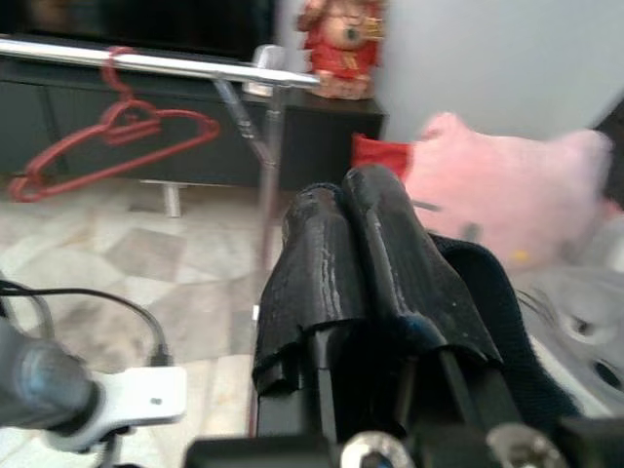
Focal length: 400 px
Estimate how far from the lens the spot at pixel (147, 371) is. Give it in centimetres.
Looks like 36.5 centimetres.
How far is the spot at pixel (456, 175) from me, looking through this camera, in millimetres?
Maybe 777 millimetres.
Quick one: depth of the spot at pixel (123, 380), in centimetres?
It's roughly 35.4 centimetres from the lens.
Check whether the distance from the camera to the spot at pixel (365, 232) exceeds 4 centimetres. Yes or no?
yes
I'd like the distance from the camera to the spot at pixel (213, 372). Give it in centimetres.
The depth is 106.6 centimetres.
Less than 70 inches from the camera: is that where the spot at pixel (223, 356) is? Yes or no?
yes
